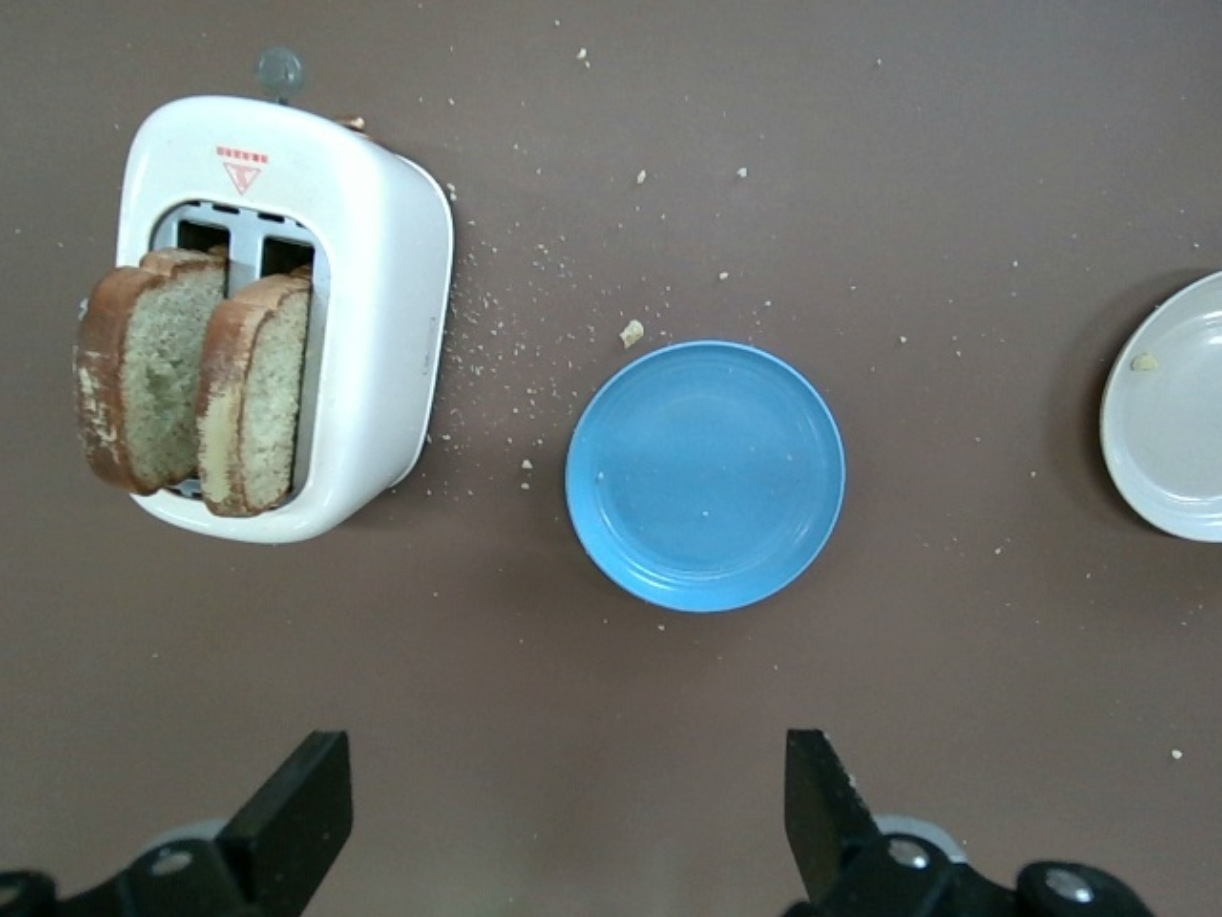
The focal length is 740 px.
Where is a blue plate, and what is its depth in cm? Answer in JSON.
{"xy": [707, 457], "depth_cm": 53.8}
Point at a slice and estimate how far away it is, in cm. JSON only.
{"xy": [146, 316], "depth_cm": 31.0}
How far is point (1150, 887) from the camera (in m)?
0.629
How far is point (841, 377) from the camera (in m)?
0.531
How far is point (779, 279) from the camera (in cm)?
51.5
